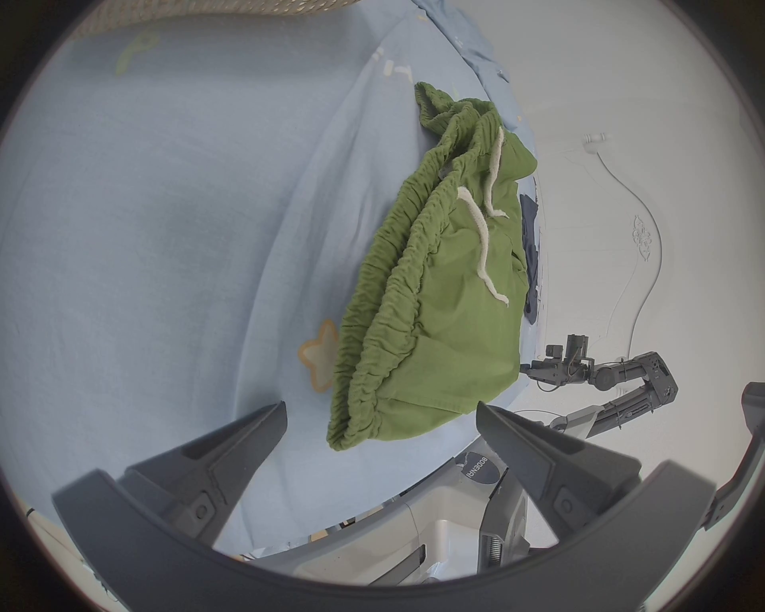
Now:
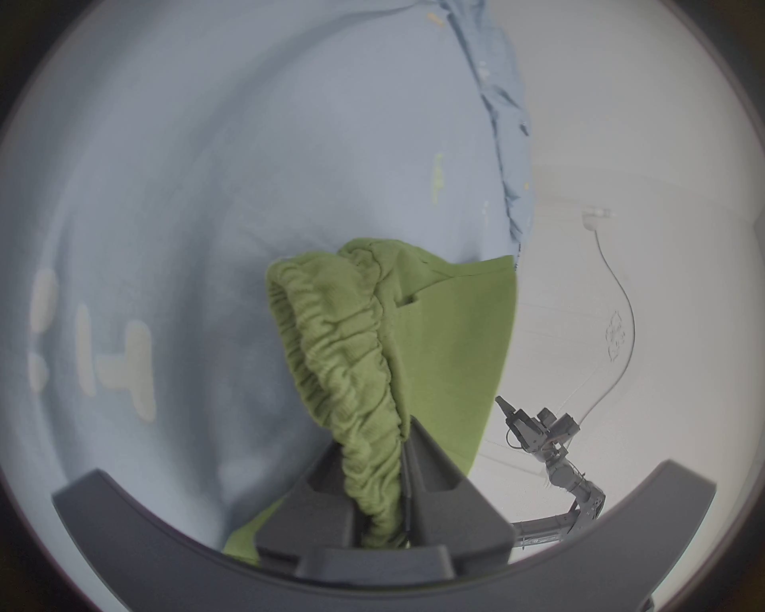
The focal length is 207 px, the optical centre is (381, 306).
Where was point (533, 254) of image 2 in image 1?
[549, 186]
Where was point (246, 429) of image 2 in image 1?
[421, 129]
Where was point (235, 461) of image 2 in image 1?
[418, 139]
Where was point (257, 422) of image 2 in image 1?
[424, 130]
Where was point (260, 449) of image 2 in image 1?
[425, 143]
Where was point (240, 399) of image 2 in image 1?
[419, 117]
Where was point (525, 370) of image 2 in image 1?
[570, 286]
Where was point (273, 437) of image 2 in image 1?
[429, 142]
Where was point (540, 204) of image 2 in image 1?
[543, 144]
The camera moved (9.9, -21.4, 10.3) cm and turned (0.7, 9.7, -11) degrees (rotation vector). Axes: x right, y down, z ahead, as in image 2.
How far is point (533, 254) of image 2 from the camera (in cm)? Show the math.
Match in image 1: (549, 186)
Lens distortion: too large to triangulate
Estimated depth ≈ 92.0 cm
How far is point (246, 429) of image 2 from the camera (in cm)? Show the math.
Match in image 1: (421, 129)
Lens distortion: too large to triangulate
Estimated depth ≈ 6.8 cm
